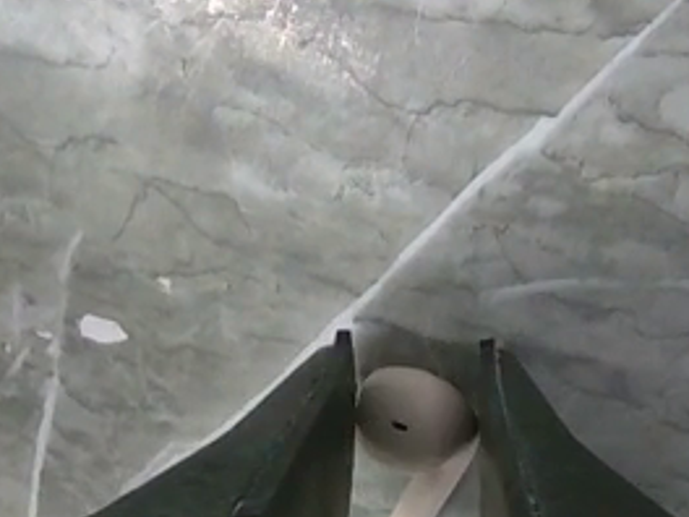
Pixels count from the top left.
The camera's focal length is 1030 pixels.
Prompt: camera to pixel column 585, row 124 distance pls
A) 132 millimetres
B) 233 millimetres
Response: A

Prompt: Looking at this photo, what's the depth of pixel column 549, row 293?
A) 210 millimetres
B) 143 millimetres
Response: B

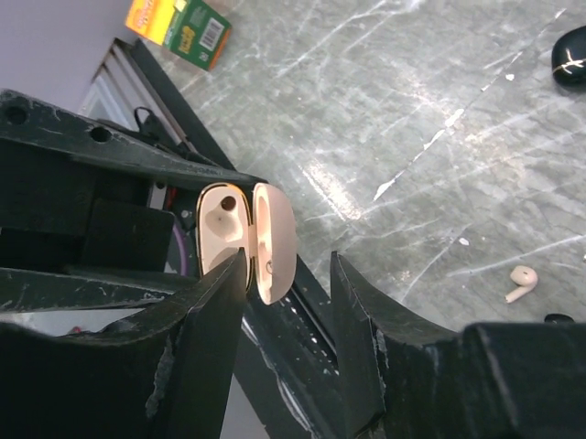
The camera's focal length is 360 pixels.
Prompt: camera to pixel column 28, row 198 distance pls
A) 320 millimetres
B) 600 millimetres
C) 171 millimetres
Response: C

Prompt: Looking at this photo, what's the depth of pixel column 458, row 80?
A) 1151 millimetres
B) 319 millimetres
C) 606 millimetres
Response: B

